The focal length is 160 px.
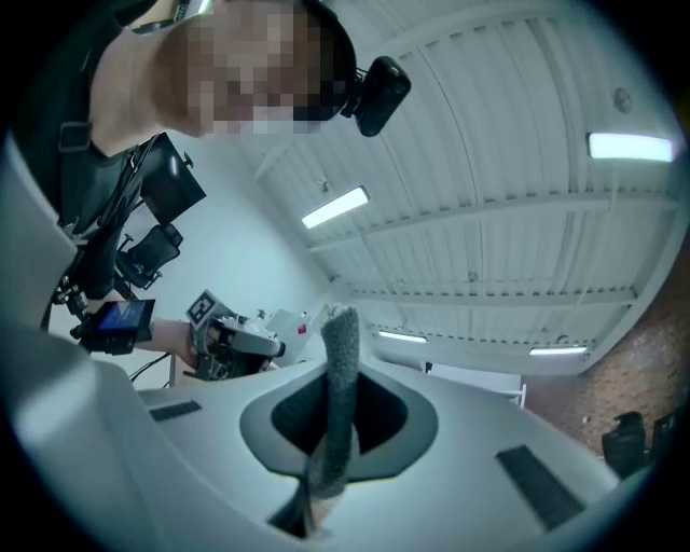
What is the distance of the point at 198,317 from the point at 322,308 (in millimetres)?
3435

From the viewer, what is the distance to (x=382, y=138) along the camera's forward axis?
150.0 centimetres

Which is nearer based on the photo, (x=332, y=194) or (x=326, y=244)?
(x=332, y=194)

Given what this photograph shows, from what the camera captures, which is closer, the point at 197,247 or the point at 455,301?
the point at 197,247

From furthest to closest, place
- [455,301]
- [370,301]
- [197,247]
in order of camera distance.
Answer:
[370,301] → [455,301] → [197,247]

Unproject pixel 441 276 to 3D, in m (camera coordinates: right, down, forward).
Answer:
(1.592, 0.034, 2.442)

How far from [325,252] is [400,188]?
211.3 cm

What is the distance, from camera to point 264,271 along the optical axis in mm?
2758

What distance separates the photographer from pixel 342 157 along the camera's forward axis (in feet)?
6.177

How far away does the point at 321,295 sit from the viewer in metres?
3.617

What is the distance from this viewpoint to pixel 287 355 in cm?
246.9

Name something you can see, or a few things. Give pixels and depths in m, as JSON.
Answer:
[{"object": "cloth", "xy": [341, 371], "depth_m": 0.080}]

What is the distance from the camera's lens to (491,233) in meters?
1.574

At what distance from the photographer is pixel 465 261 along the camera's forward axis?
2.035 metres

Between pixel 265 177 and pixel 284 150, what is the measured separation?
92.1 centimetres

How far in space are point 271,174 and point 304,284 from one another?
2.267 m

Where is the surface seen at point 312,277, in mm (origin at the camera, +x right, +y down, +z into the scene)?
(-712, 68, 3482)

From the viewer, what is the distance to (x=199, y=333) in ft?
0.647
